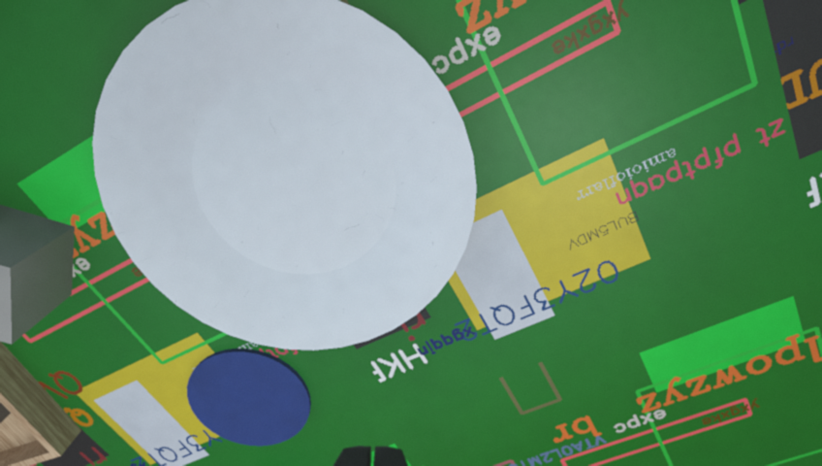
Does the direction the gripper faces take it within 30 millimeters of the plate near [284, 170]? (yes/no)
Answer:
no
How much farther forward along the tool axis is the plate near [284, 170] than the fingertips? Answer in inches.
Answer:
7.6 inches
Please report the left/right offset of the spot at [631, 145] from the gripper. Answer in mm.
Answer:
right: 131 millimeters
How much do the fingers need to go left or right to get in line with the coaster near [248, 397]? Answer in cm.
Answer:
left: 11.4 centimeters
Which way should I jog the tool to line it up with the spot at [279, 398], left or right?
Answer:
left
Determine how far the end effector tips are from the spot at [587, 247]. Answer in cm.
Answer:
23.0 centimeters
